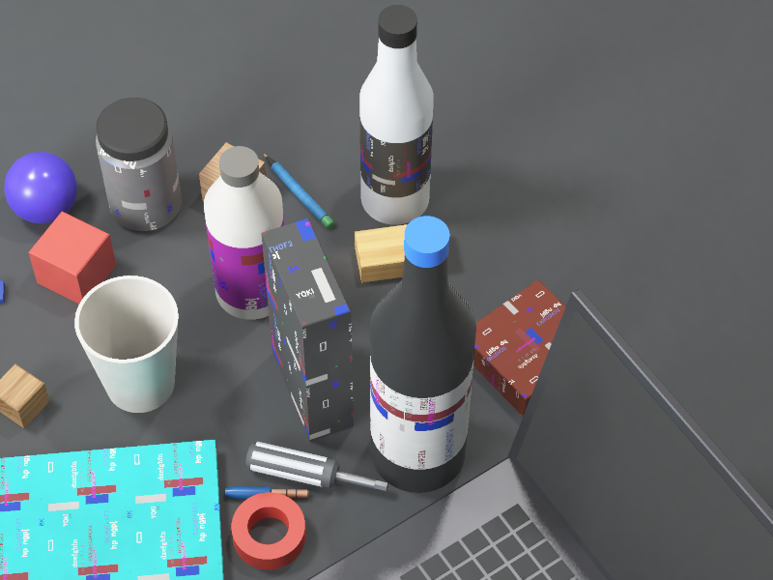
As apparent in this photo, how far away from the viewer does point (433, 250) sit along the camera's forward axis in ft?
3.87

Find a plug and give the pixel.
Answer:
[255, 490]

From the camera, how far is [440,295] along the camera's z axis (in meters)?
1.23

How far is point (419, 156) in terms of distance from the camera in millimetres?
1490

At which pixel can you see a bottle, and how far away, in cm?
(421,367), 126.1 cm

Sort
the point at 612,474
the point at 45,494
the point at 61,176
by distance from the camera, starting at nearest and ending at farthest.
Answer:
the point at 612,474, the point at 45,494, the point at 61,176

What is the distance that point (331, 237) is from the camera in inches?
61.13

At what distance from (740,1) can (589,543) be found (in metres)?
0.60

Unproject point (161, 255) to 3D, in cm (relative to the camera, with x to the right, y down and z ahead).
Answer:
(-19.2, -2.9, 154.1)

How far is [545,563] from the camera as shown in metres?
1.37

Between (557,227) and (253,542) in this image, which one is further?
(557,227)

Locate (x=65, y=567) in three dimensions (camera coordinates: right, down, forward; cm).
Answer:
(-24.4, 21.1, 136.5)

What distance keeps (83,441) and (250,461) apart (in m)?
0.14

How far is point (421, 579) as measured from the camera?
4.477ft

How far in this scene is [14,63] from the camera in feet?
5.44

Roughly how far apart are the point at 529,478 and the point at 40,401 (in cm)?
39.6

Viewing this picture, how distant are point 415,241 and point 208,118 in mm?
490

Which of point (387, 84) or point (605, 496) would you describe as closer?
point (605, 496)

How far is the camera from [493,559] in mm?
1374
